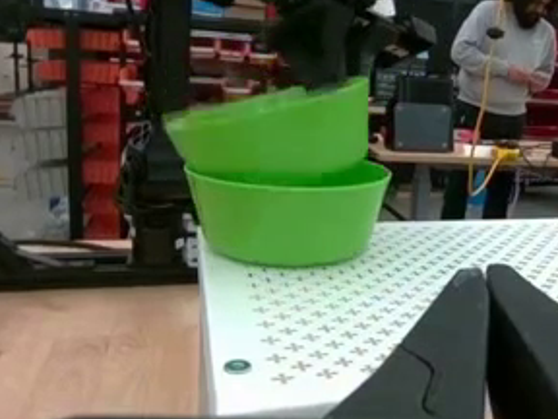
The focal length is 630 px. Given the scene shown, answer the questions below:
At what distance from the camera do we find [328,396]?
0.726 feet

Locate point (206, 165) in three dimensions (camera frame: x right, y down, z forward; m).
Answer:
(-0.038, -0.024, 0.362)

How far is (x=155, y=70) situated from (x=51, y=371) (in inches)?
12.28

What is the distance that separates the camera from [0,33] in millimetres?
5351

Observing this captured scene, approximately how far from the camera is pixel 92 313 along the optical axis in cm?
69.3

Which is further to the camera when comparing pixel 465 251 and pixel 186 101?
pixel 186 101

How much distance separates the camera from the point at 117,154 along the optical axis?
109.41 inches

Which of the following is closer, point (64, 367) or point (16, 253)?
point (64, 367)

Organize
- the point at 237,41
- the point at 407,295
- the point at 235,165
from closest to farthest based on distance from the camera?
the point at 407,295 < the point at 235,165 < the point at 237,41

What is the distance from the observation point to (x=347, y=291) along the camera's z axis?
0.313 meters

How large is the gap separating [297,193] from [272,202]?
0.044 feet

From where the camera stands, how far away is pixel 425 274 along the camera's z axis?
33.7 cm

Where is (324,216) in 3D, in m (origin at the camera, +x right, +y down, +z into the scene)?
(0.024, 0.003, 0.326)

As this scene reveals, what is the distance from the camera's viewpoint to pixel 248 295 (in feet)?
1.008

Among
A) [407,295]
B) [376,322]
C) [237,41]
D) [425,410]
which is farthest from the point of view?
[237,41]

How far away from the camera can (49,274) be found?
0.761 metres

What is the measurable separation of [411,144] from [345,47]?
197.9cm

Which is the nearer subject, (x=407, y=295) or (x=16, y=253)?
(x=407, y=295)

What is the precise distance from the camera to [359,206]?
1.104 ft

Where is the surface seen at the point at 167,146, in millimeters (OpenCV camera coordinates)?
(-117, -70, 729)

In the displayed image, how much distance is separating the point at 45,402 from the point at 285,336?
329mm

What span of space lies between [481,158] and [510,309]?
90.63 inches

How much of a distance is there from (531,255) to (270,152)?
173 millimetres
